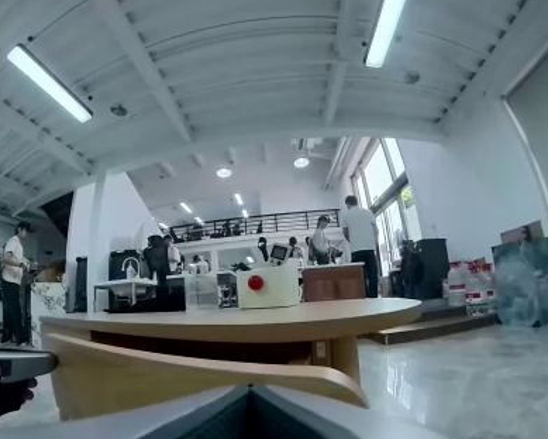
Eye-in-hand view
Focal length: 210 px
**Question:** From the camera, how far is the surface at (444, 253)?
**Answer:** 2.80 m

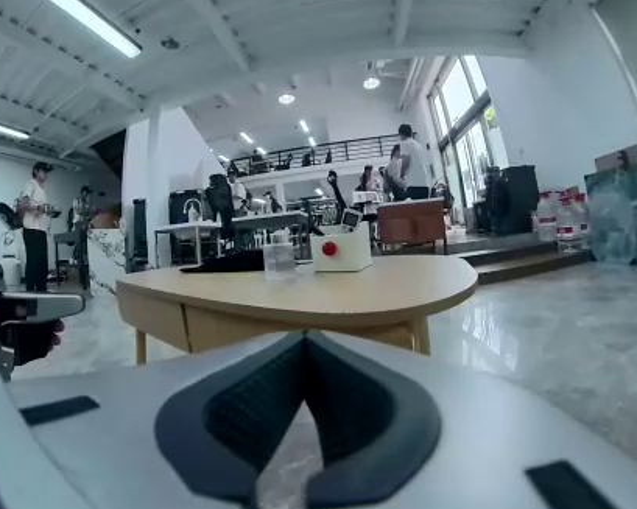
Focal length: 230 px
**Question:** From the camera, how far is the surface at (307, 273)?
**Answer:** 0.57 m

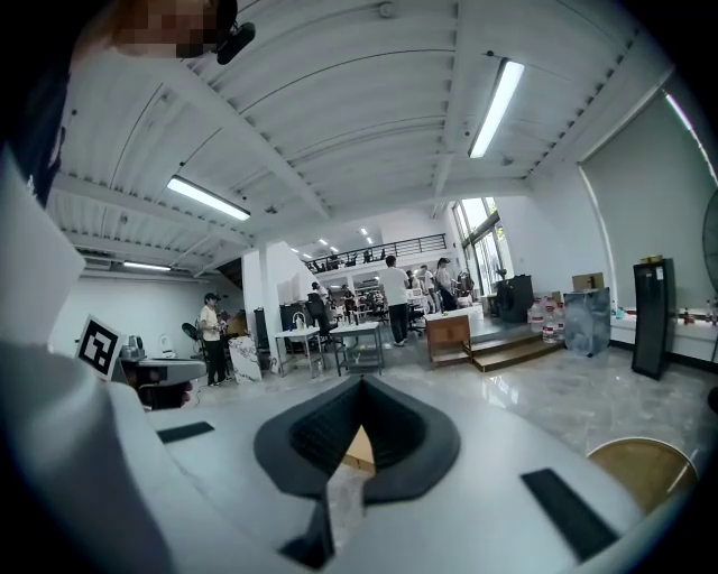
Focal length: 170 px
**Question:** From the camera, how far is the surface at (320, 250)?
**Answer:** 6.39 m

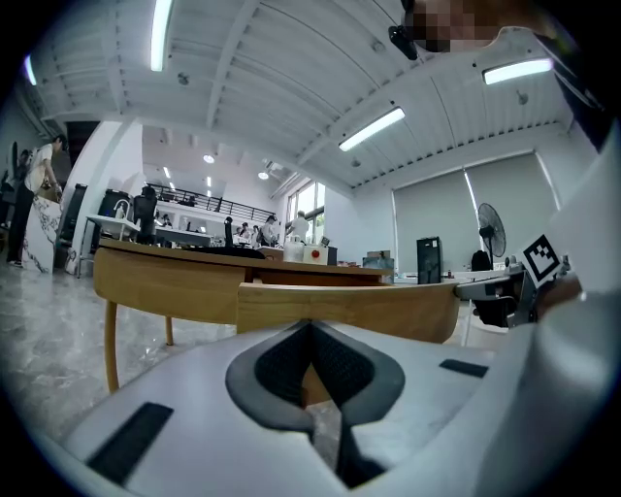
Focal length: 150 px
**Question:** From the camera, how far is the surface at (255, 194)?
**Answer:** 6.45 m

